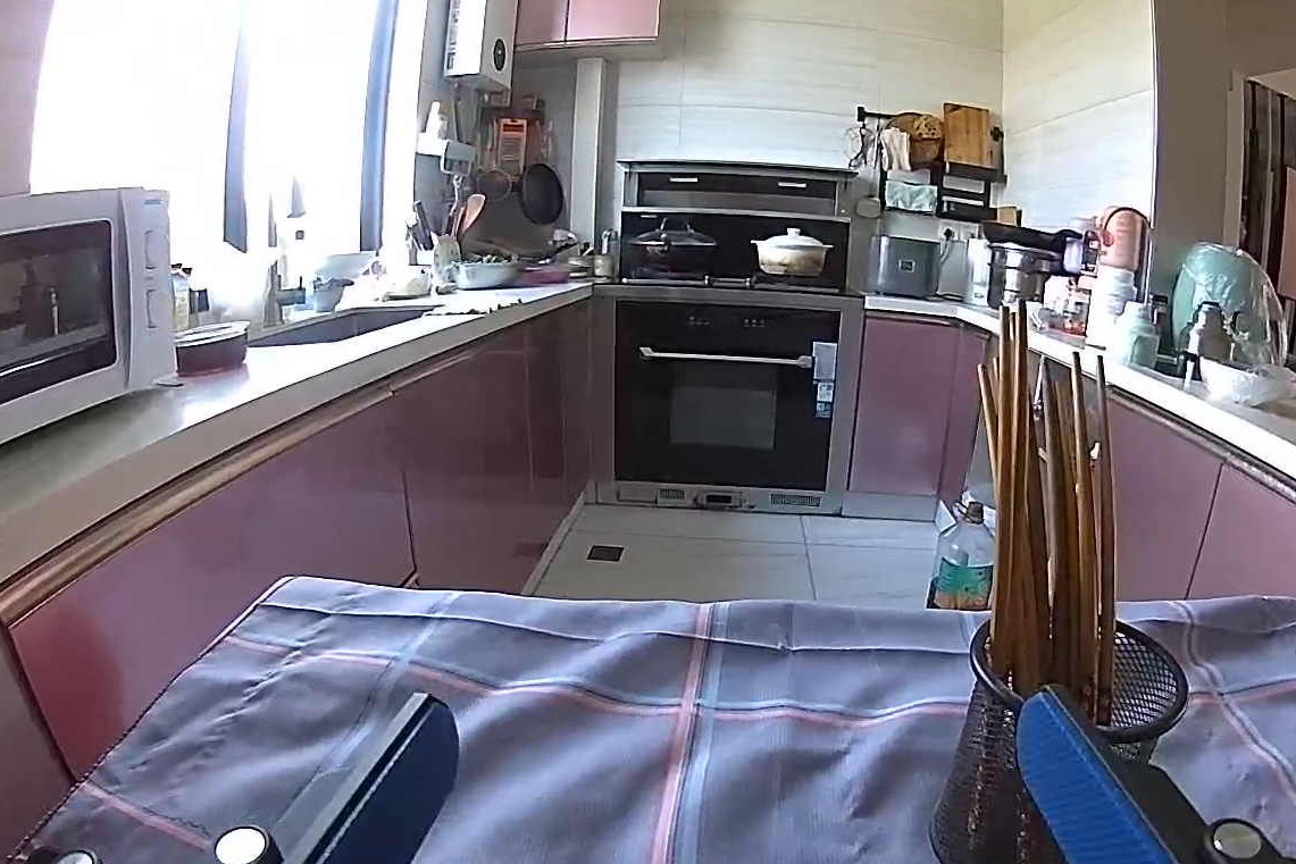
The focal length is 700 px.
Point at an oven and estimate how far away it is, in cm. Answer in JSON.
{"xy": [734, 391], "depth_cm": 238.1}
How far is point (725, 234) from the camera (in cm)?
252.6
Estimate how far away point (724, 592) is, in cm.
198.4
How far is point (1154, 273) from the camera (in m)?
1.533
